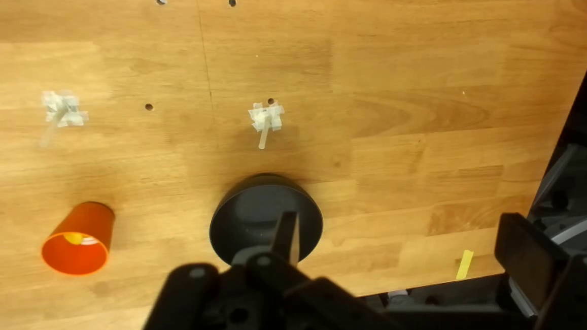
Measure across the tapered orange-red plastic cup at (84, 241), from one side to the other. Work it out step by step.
Real size: about 7.5 cm
Edge pixels: (61, 222), (106, 260)
Size in the image = sqrt((106 - 61)^2 + (260 - 222)^2) = 59 px
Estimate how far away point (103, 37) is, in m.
0.439
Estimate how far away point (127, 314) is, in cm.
68.1
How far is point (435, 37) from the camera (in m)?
0.525
